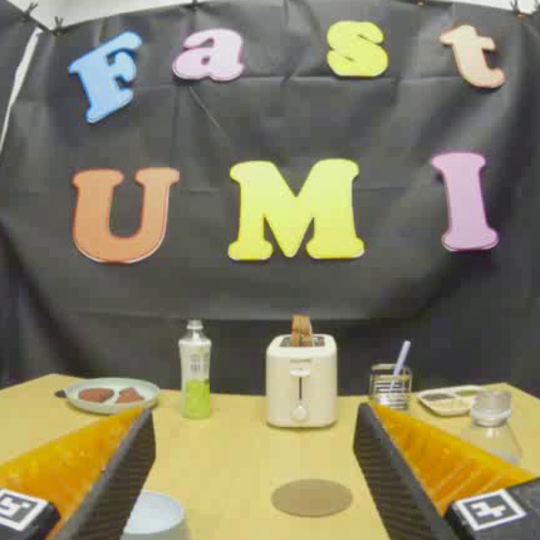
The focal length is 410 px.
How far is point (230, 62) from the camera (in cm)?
111.9
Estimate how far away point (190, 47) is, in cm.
115.1
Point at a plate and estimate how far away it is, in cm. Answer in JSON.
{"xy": [112, 396], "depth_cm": 73.5}
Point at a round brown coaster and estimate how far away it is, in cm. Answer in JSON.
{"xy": [312, 497], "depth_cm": 39.1}
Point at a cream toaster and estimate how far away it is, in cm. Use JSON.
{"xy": [300, 381], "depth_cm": 65.9}
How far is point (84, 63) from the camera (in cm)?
118.9
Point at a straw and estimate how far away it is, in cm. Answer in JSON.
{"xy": [403, 356], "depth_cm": 77.6}
